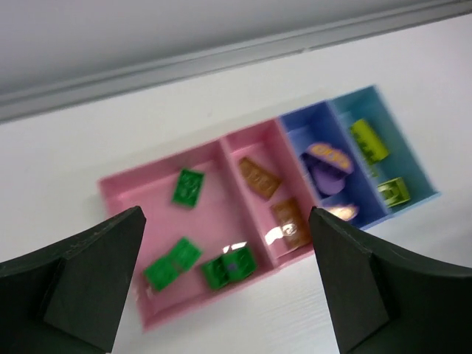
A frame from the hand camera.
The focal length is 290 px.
Query: how much to nudge the hand left or right for the wide pink tray at 147,207
[cm] Leave out the unit. Count left as positive.
Result: 11.1
Query: With respect to the gripper, is the light blue tray at 361,110 located on the left or on the right?
Result: right
Query: How far do the fingertips need to slide left or right to match up with the narrow pink tray at 239,147? [cm] Leave out the unit. Use signs: + is left.
Result: -0.9
Query: What is the fingertip distance to the purple-blue tray at 294,128? [cm] Leave out the unit.
Result: 30.3
Query: How far in front of the tool tip does the wide pink tray at 147,207 sit along the tool axis, ignoring sideways offset? [cm] Leave out the unit.
Result: 13.2
